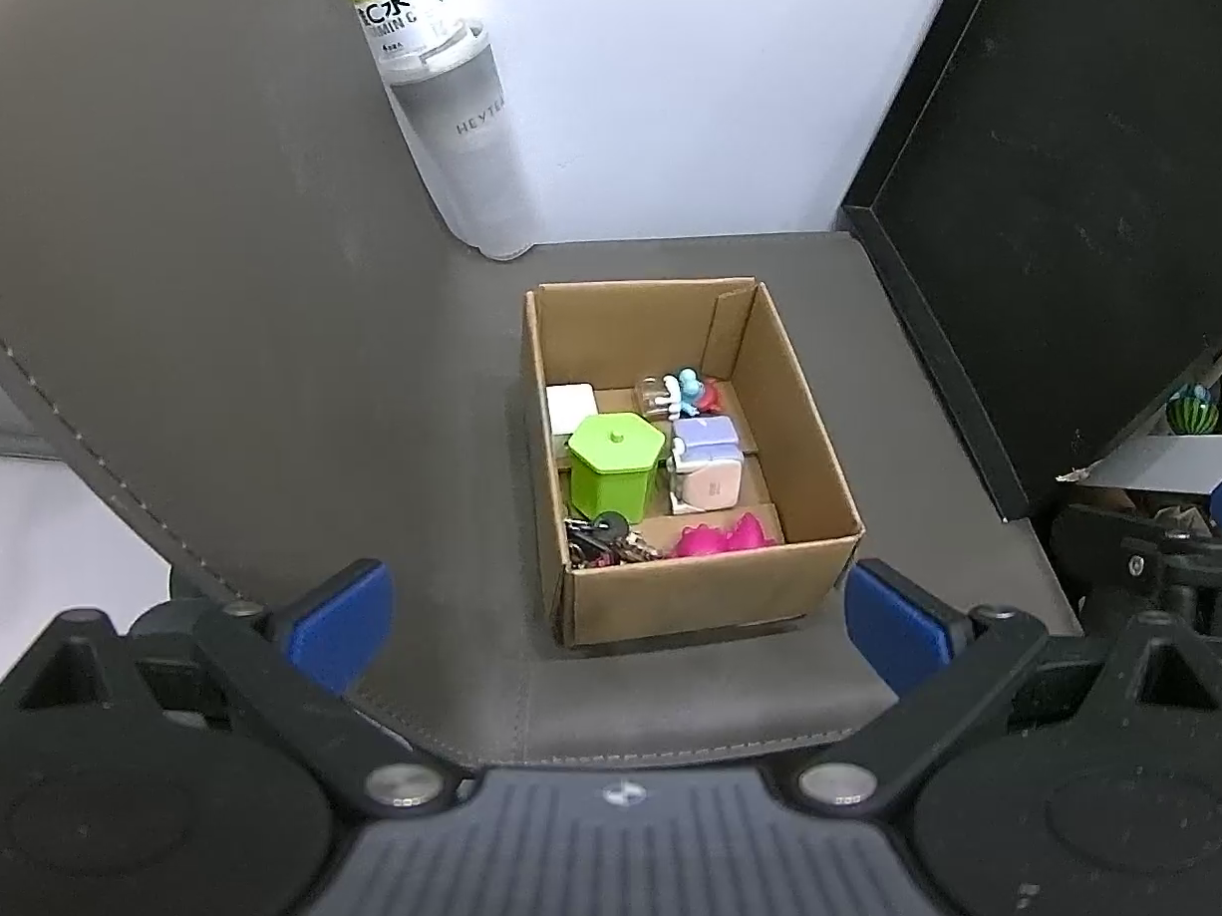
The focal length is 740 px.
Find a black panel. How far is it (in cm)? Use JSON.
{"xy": [1098, 175], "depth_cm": 44.4}
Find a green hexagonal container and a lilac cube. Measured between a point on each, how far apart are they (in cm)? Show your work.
Green hexagonal container: at (615, 474), depth ≈ 43.3 cm
Lilac cube: at (707, 464), depth ≈ 44.8 cm
Offset in the image plane ≈ 5.6 cm
Depth offset = 44.8 - 43.3 = 1.5 cm
Distance = √(offset in the image plane² + depth offset²) = √(5.6² + 1.5²) = 5.8 cm
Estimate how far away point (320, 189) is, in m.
0.352
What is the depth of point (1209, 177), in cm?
35.0
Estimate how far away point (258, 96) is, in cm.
28.7
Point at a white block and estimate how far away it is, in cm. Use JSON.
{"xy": [570, 407], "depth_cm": 49.5}
